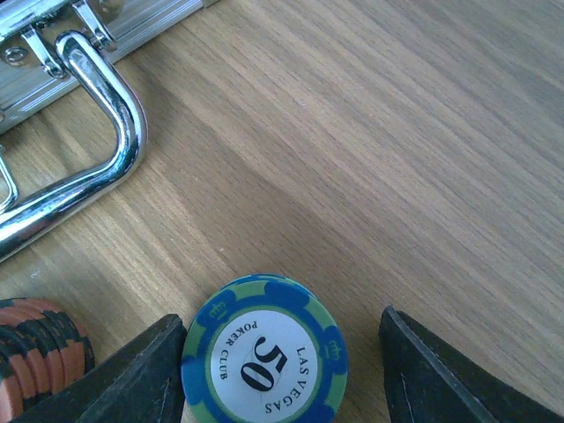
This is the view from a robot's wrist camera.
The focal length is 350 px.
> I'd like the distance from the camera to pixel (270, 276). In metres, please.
Approximately 0.094 m.
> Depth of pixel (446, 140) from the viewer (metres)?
Looks like 0.107 m.
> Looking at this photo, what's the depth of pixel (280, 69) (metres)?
It's 0.115 m away.
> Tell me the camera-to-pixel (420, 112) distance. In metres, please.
I'd estimate 0.109 m.
